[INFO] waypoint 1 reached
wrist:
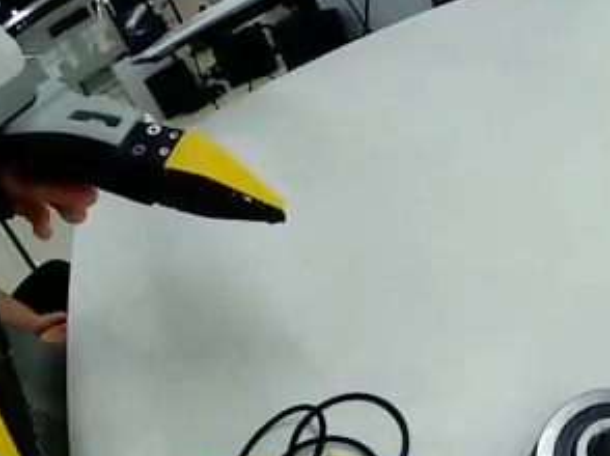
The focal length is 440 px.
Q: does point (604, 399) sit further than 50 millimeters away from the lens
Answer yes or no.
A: Yes
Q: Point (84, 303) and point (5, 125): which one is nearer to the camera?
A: Point (5, 125)
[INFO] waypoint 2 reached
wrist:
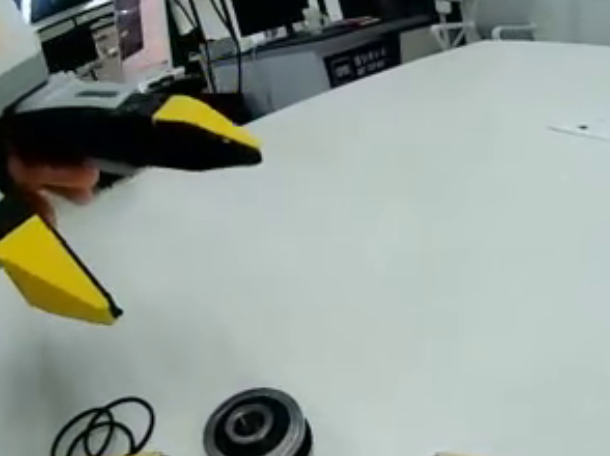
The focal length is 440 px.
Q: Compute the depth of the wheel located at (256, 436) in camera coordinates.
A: 150 millimeters
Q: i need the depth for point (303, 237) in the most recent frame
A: 319 millimeters
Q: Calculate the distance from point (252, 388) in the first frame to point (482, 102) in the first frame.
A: 254 millimeters
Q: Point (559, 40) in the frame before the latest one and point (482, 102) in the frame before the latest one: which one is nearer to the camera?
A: Point (482, 102) in the frame before the latest one
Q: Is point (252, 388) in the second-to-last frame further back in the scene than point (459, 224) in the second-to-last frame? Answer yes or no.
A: No
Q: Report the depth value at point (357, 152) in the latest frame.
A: 450 millimeters
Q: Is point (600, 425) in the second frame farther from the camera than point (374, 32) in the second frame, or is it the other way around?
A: Point (374, 32) in the second frame
